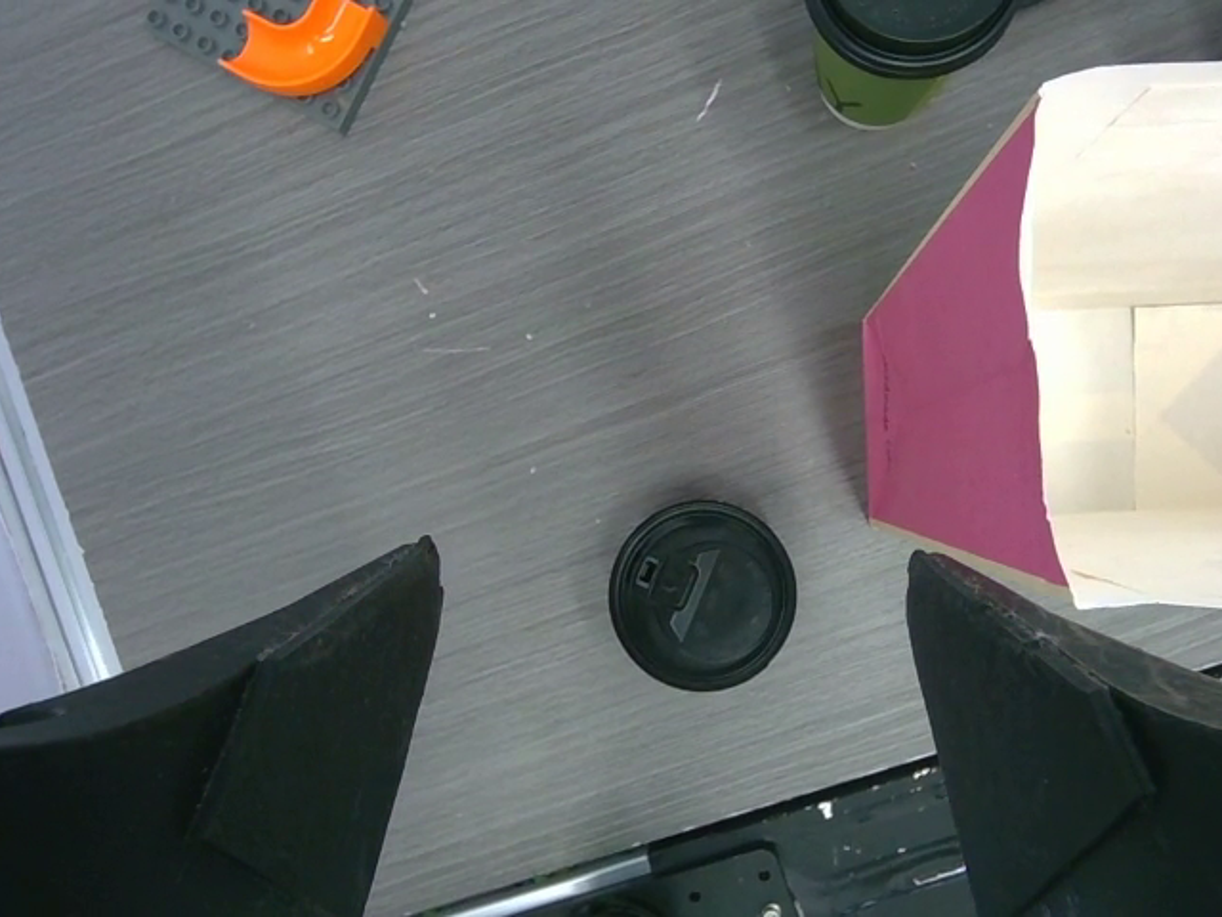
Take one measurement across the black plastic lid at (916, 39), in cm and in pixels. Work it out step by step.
Physical size ~ 6.8 cm
Edge pixels: (825, 39), (997, 39)
Apparent size = 997 - 825 = 172 px
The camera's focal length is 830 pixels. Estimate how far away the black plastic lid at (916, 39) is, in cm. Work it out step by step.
Depth = focal length * physical size / apparent size = 830 * 6.8 / 172 = 32.8 cm
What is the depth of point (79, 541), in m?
0.48
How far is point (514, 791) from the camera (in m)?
0.46
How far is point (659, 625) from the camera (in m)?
0.41
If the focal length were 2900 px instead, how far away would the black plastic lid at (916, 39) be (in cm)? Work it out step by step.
Depth = focal length * physical size / apparent size = 2900 * 6.8 / 172 = 114.7 cm
